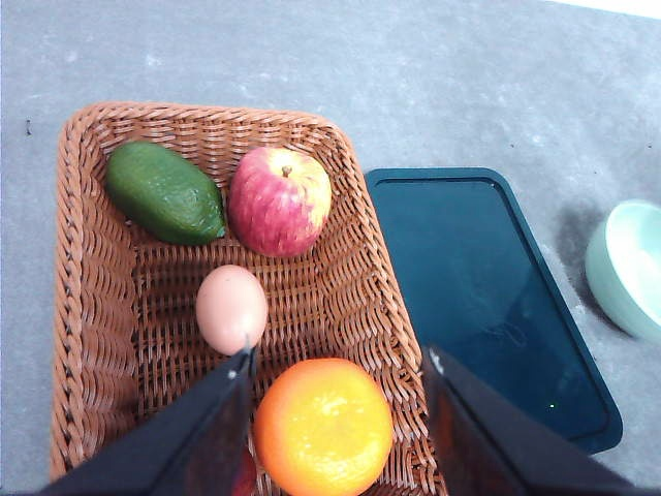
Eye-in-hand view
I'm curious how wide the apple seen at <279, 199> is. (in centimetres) Roughly 6.8 cm
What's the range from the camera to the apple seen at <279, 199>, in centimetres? Roughly 29.9 cm
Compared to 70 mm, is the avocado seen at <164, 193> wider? No
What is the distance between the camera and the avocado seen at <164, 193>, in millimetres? Roughly 297 mm
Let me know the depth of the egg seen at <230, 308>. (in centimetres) Roughly 28.4 cm
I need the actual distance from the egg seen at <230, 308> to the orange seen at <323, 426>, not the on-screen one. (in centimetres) Roughly 8.9 cm
